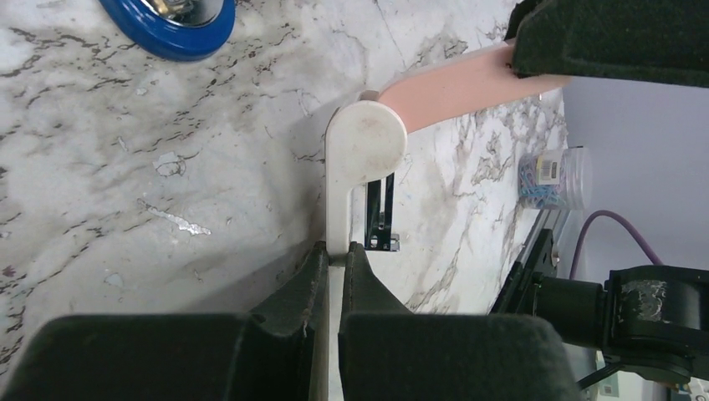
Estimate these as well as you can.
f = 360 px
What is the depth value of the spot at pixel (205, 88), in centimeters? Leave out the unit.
11.5

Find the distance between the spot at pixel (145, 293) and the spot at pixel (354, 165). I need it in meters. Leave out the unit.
0.072

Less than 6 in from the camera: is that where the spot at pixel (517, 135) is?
no

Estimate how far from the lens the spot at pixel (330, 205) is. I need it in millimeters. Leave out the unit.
124

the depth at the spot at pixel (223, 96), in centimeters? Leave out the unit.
11.9

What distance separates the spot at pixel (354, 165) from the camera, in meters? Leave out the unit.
0.118

